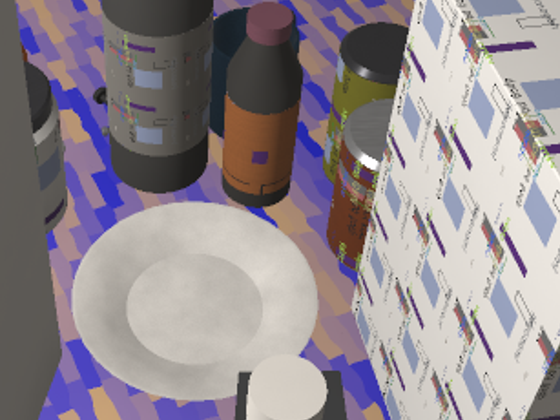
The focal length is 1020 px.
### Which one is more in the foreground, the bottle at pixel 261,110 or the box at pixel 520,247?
box

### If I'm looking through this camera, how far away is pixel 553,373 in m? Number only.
0.438

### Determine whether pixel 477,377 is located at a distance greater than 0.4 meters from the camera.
Yes

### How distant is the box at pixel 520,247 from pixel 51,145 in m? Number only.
0.353

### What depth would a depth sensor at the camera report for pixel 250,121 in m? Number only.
0.703

